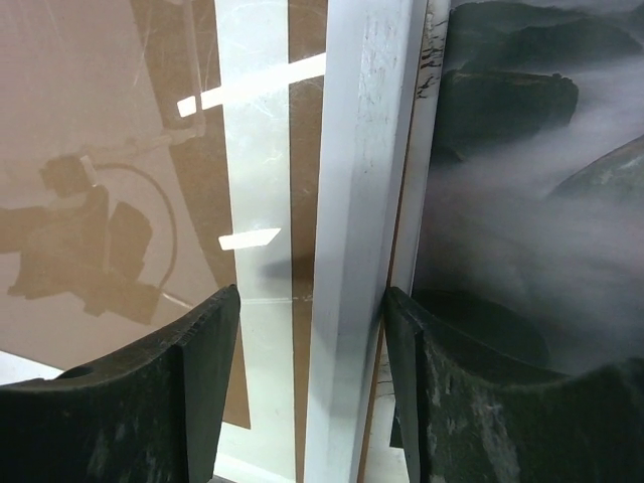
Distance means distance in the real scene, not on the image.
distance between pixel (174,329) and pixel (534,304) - 4 in
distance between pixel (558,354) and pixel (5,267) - 11 in
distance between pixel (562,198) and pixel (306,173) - 3 in
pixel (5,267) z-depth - 9 in
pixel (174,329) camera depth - 4 in
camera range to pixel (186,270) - 7 in
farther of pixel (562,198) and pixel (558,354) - pixel (558,354)
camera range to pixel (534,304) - 5 in
